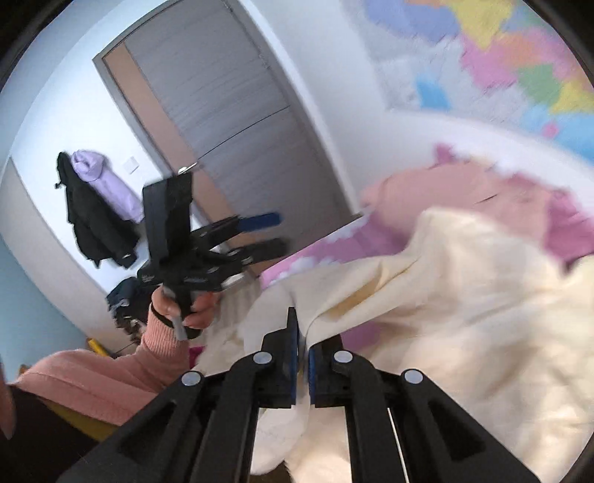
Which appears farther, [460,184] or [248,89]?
[248,89]

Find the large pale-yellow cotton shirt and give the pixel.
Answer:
(464, 297)

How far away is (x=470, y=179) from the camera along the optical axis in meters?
0.302

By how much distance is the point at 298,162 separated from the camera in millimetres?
1209

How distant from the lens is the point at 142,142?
93.3cm

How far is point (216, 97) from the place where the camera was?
3.061ft

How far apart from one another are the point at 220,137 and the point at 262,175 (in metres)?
0.324

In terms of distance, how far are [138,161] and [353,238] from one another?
126.7 cm

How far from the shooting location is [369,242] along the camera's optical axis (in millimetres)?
415

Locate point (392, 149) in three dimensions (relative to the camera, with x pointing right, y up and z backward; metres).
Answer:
(0.305, 0.345, -0.647)

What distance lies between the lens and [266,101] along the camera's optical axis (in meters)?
1.014

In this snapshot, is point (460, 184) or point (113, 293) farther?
point (113, 293)

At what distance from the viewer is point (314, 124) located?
1.077 meters

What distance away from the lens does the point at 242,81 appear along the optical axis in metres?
0.921

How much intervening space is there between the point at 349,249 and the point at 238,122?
3.303ft

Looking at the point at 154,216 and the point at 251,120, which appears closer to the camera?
the point at 154,216

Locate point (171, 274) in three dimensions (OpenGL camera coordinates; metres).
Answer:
(-0.121, -0.019, -0.191)

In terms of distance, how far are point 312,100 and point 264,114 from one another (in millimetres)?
271
